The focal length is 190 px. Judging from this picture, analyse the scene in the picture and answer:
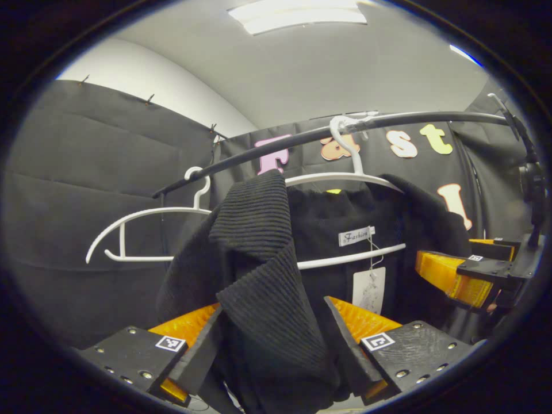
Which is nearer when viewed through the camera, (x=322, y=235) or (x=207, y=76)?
(x=322, y=235)

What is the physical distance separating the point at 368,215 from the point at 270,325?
186 millimetres

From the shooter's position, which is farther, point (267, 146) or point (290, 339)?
point (267, 146)

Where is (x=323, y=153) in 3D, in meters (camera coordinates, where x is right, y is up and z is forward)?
(0.292, 0.376, 1.063)

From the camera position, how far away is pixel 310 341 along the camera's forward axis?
8.0 centimetres

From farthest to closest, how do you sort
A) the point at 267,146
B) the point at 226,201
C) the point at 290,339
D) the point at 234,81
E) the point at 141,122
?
the point at 234,81
the point at 141,122
the point at 267,146
the point at 226,201
the point at 290,339

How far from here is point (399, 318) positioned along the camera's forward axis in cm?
16.6

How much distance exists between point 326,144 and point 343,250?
1043 mm

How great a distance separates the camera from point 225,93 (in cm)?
189.7

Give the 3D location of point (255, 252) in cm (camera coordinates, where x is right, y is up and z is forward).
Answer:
(-1.2, -3.0, 10.5)

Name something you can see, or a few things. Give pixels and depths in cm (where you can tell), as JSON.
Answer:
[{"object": "black rail", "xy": [309, 138], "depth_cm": 24.3}, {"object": "white hanger", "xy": [343, 178]}, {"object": "paper tag", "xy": [368, 289], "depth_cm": 19.4}, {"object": "black knitted jacket", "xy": [263, 270], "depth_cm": 9.8}]

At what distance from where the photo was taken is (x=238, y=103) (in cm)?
213.4

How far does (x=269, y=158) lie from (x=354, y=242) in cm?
105.6

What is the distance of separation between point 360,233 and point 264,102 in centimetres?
257.6

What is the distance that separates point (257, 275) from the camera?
0.318 feet

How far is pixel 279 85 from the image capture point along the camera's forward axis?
1.849 meters

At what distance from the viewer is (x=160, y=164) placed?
89.0 centimetres

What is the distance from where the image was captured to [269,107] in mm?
2276
